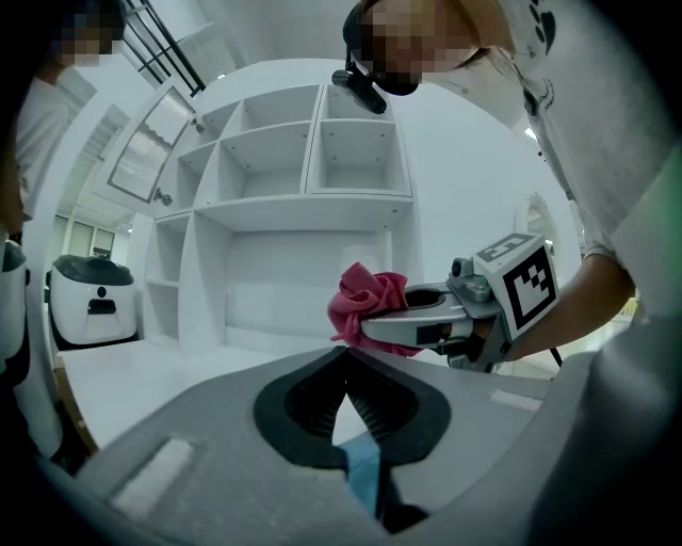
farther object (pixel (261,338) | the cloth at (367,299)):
Pixel (261,338)
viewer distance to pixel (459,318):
11.0 centimeters
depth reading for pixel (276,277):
63.6 centimeters
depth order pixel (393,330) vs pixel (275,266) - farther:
Pixel (275,266)
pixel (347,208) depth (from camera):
44.3 centimeters
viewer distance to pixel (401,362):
7.9 centimeters
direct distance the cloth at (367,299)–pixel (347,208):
36.1 centimeters
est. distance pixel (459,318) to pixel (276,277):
63.7 centimeters
